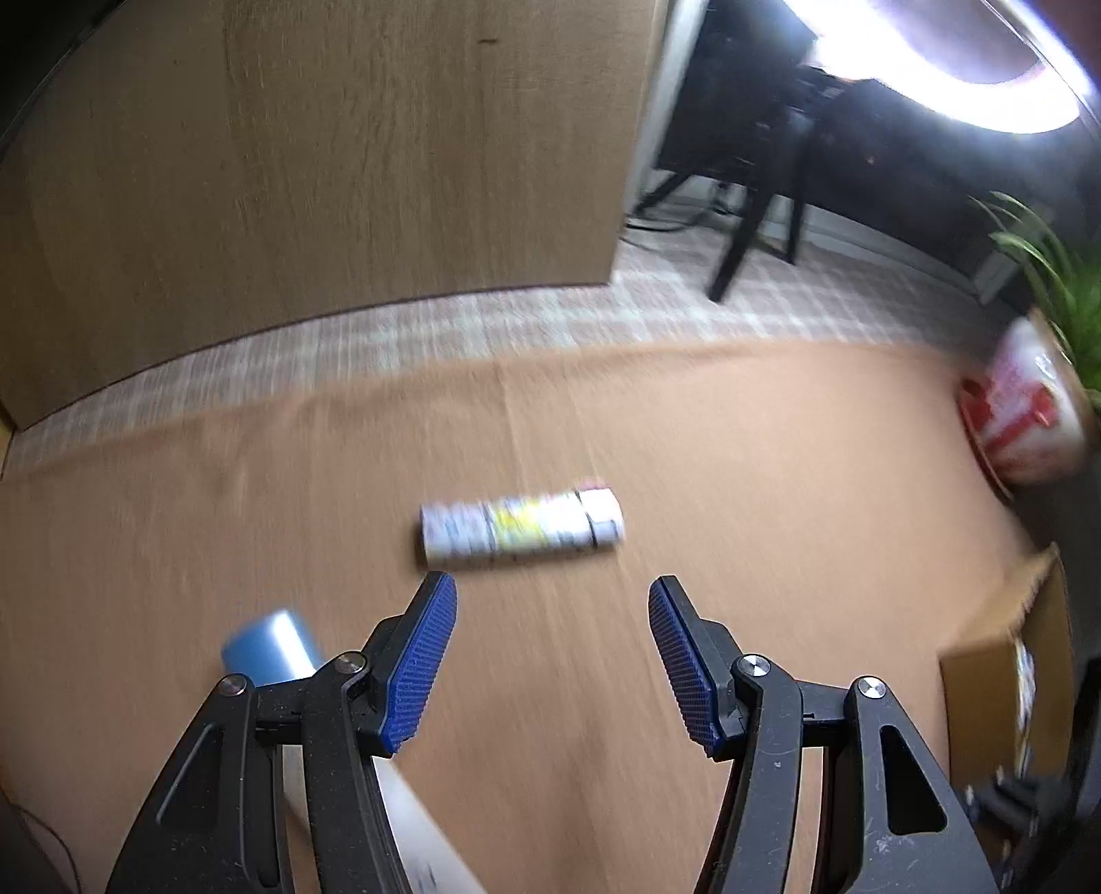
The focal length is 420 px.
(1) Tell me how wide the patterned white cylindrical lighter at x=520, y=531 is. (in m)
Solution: 0.027
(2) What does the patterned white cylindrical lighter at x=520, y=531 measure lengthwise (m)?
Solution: 0.086
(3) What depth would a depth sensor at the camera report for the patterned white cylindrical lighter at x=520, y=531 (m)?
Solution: 0.170
